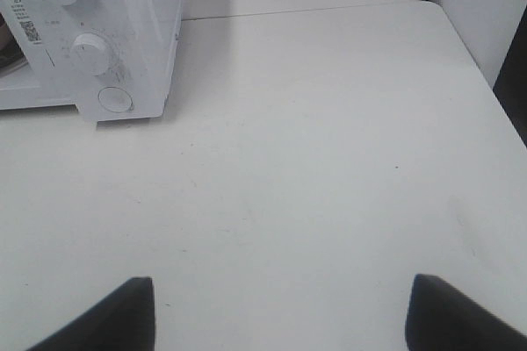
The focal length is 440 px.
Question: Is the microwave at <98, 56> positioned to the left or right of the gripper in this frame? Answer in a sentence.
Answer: Relative to the end effector, the microwave at <98, 56> falls on the left.

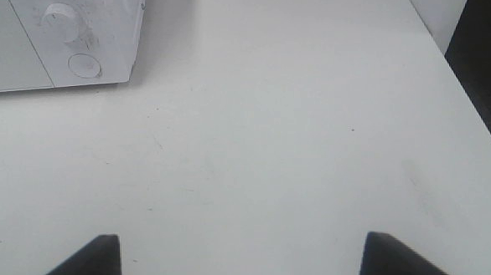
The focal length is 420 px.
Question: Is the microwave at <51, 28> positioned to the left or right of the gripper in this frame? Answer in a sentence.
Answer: Relative to the end effector, the microwave at <51, 28> falls on the left.

